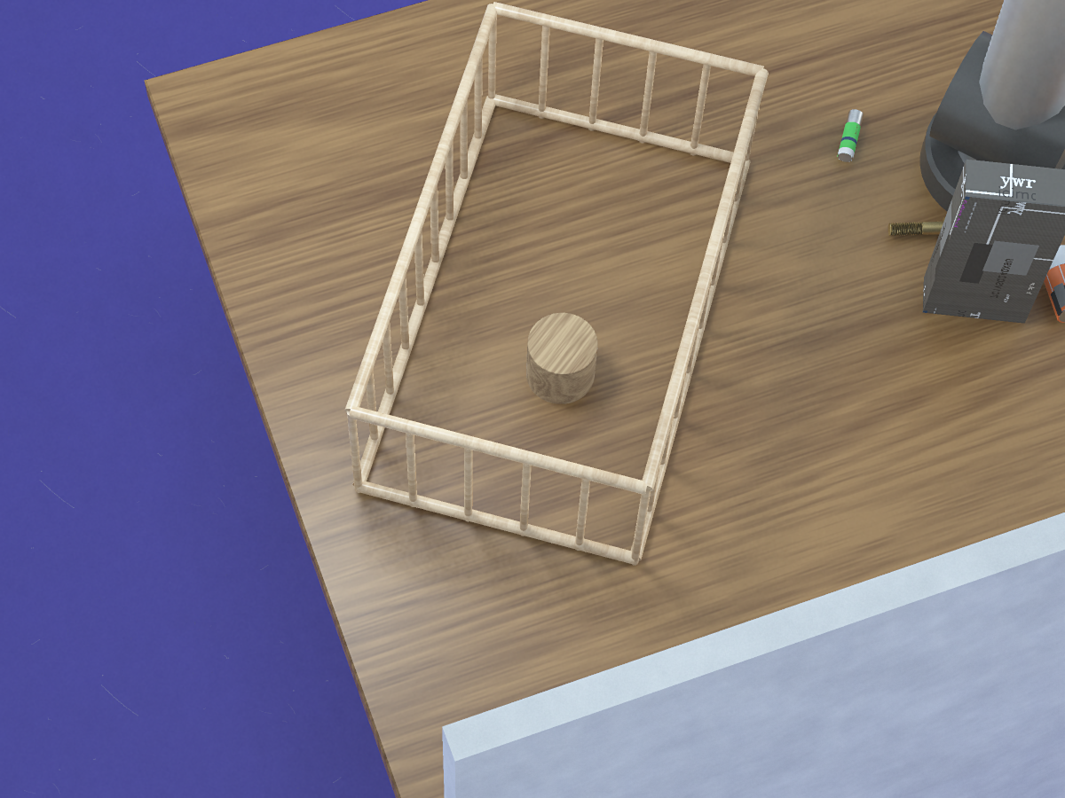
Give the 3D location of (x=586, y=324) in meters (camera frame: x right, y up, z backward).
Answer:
(0.046, 0.063, -1.906)

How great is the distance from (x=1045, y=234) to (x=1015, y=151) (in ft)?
0.379

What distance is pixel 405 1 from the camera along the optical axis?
9.794 ft

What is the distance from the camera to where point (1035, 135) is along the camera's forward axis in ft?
6.304

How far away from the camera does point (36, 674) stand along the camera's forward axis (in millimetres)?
2543

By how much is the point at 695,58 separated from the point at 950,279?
289 mm

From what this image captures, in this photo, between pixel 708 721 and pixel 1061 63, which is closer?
pixel 708 721

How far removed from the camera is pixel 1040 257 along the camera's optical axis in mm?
1882

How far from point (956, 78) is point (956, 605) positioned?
80.3 centimetres

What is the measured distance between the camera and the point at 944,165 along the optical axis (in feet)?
6.608

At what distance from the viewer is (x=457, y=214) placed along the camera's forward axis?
2009 mm

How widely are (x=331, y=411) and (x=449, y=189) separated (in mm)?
220

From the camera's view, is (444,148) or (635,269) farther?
(635,269)

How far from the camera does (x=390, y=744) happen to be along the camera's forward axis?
1791mm

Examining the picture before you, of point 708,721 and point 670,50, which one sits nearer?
point 708,721

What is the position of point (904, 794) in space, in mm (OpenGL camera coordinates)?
(267, -285, -1613)

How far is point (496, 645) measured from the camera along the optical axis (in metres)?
1.831
